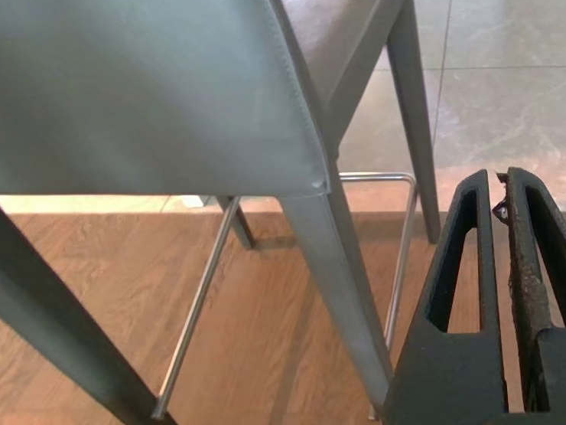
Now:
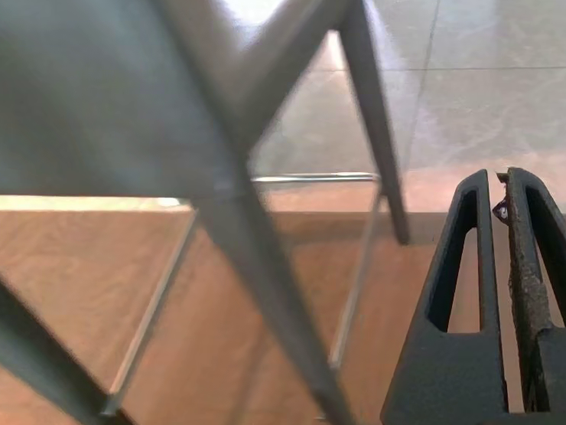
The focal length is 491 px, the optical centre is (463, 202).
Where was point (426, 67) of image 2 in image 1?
[444, 66]
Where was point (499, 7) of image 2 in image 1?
[513, 6]
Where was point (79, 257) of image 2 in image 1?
[107, 260]
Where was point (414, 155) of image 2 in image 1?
[439, 154]
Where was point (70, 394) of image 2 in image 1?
[121, 397]
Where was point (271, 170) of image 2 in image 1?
hidden
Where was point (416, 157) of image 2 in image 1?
[441, 156]
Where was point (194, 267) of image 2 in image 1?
[224, 269]
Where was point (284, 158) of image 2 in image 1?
hidden
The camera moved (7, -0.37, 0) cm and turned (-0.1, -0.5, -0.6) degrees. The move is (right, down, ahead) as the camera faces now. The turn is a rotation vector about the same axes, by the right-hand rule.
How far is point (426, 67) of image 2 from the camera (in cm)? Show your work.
In image 1: (444, 66)
Lens distortion: small
Without the rotation = (444, 66) rotated by (0.1, 0.5, 0.6) degrees = (450, 65)
Parallax in x = 450 - 426 = 24 px
Pixels from centre = 450 - 463 = -13 px
Depth = (focal length * move right - pixels from centre * move ahead) / parallax = (491 * 7 - (-13) * 0) / 24 = (3437 - 0) / 24 = 3437 / 24 = 143.2 cm
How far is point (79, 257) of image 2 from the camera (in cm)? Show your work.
In image 1: (107, 260)
Lens distortion: too large to triangulate
Depth: about 99.8 cm
